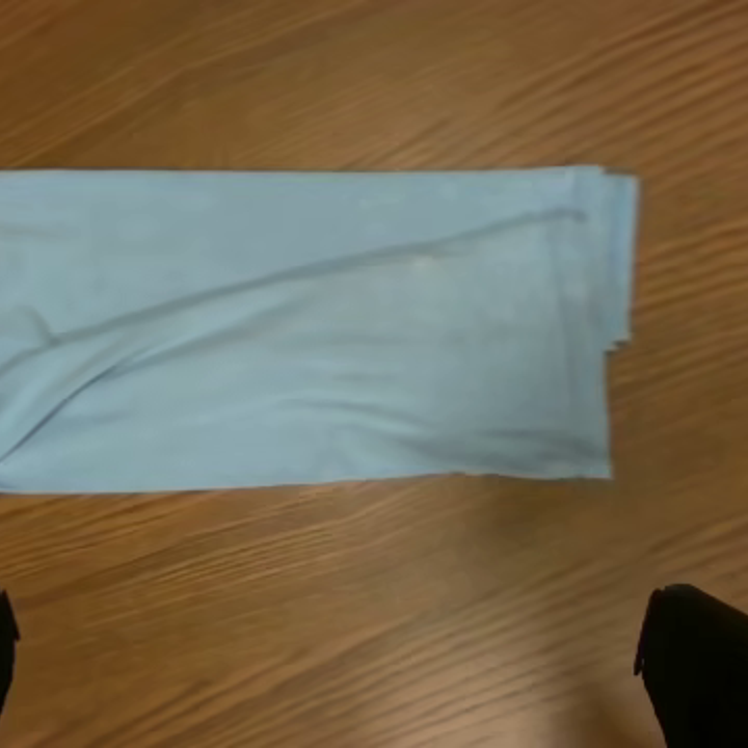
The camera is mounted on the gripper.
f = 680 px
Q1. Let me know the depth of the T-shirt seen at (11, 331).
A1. 18.7 in

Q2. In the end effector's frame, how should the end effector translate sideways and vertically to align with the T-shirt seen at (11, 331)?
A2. left by 8.9 in; down by 3.9 in

